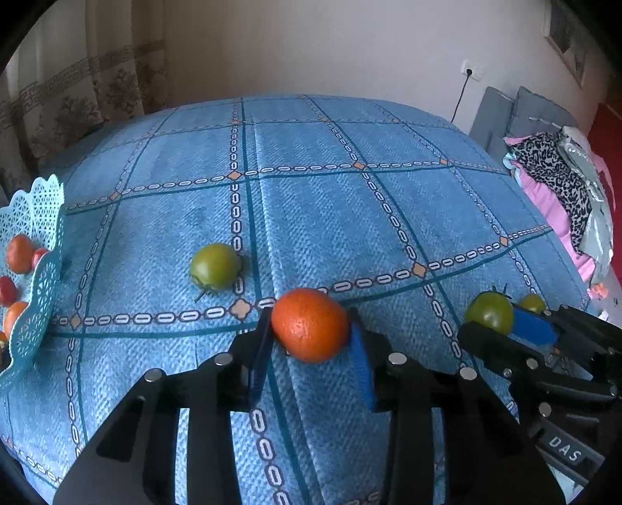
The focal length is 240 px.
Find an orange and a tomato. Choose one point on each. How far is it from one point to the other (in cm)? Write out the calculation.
Orange: pixel (309, 324), depth: about 9.8 cm
Tomato: pixel (215, 266), depth: about 12.5 cm
Offset across the image: about 5.7 cm
Depth offset = 12.5 - 9.8 = 2.7 cm
Straight-line distance = sqrt(offset across the image^2 + depth offset^2) = sqrt(5.7^2 + 2.7^2) = 6.3 cm
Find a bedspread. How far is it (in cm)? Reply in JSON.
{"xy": [331, 218], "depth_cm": 18.6}
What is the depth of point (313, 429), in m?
0.10
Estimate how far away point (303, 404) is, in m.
0.10
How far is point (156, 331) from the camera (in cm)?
11.5
